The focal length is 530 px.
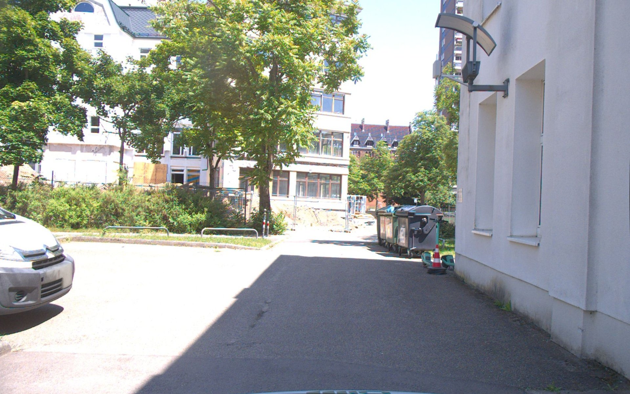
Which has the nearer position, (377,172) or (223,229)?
(223,229)

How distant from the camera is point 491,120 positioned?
388 inches

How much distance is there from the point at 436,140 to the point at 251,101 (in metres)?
43.4

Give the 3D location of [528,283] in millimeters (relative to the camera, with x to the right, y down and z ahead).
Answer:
(2832, 1160, 7217)

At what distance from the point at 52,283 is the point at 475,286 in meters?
7.02

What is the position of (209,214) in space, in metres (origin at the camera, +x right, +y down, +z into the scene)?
(-4.56, 0.82, 21.74)

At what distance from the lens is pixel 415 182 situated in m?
61.7

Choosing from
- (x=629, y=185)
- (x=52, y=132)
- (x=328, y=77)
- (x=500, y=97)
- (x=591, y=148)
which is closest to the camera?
(x=629, y=185)

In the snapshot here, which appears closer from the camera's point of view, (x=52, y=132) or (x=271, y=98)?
(x=52, y=132)

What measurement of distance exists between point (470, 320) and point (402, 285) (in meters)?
2.68

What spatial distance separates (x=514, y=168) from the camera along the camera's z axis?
311 inches

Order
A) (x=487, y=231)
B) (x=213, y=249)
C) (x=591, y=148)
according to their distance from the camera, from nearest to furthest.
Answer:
(x=591, y=148) → (x=487, y=231) → (x=213, y=249)

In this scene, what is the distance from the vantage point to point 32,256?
586 cm

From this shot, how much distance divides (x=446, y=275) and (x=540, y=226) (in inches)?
145

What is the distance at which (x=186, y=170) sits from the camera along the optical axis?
54950mm

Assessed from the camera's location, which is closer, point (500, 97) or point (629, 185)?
point (629, 185)

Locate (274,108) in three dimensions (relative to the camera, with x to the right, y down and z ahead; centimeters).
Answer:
(-178, -319, 2074)

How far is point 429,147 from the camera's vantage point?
2541 inches

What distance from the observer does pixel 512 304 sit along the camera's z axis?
766 centimetres

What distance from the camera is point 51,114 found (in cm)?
2087

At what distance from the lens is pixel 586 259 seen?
210 inches

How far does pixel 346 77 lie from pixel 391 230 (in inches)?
400

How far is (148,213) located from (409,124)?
47.3 metres
